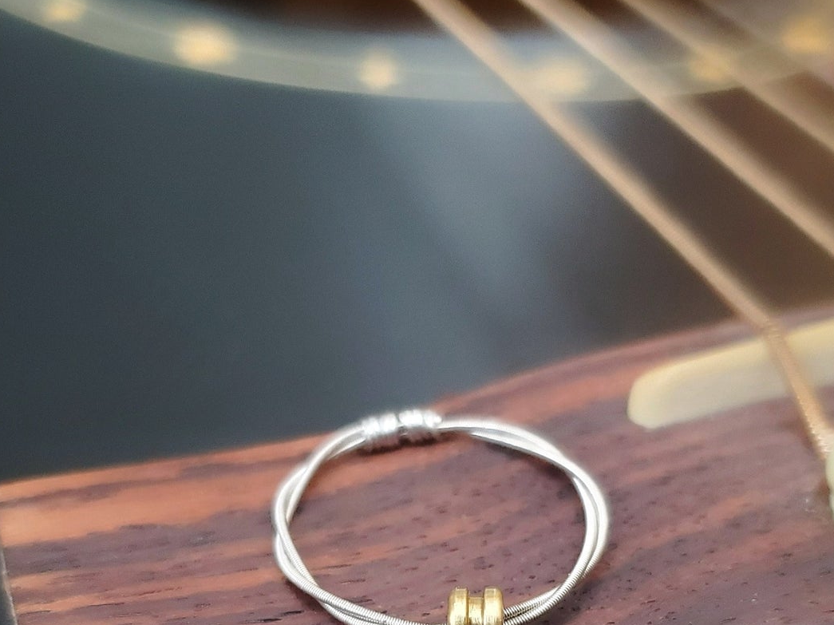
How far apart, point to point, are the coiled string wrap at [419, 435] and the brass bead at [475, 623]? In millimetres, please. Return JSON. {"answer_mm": 21}
